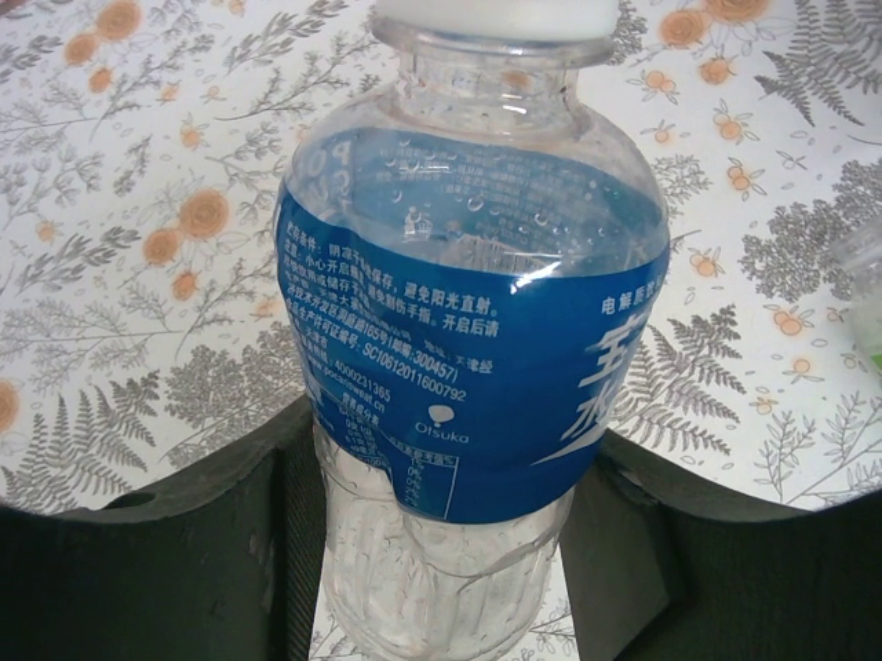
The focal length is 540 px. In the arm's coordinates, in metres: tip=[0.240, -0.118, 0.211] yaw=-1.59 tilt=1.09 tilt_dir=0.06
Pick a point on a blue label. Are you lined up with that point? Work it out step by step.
Blue label: at (476, 310)
Where the gripper would land if lowered vertically: (440, 399)
Error right in the image ≈ 0.018 m
Error up in the image ≈ 0.002 m
Image right, in the arm's axes = (cos(yaw), sin(yaw)) = (cos(-1.59), sin(-1.59)) = (-0.019, -1.000)
Image up, in the arm's axes = (-sin(yaw), cos(yaw)) = (1.000, -0.019)
Move = error right × image right + error up × image up = 0.018 × (-0.019, -1.000) + 0.002 × (1.000, -0.019) = (0.002, -0.018) m
Goal = tip + move = (0.240, -0.118) + (0.002, -0.018) = (0.242, -0.136) m
Distance to move = √(0.002² + (-0.018)²) = 0.018 m
Lined up (within 0.02 m)? 0.018 < 0.02, so yes
